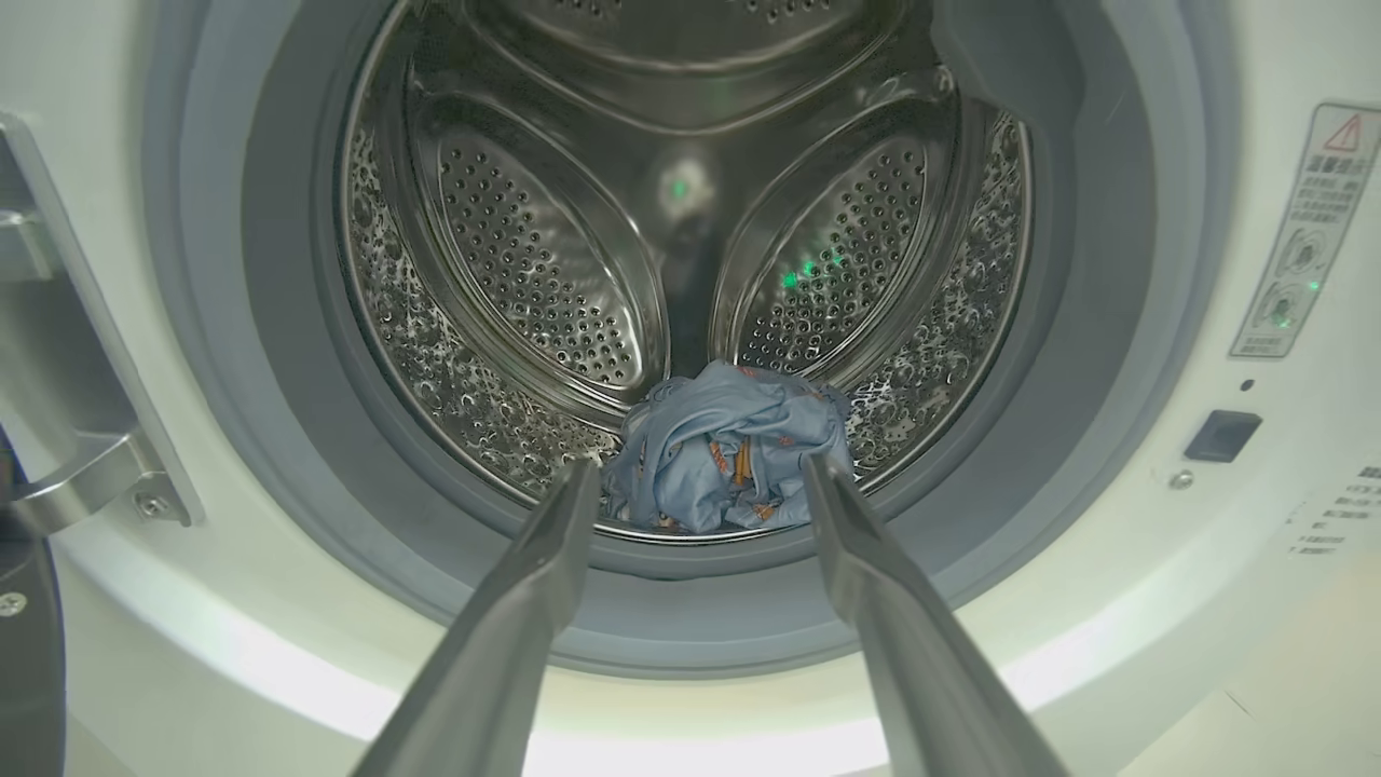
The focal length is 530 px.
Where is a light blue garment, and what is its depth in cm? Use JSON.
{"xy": [687, 427], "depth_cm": 26.3}
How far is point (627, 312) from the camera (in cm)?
45.3
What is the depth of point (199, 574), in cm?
18.6
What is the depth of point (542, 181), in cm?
38.8
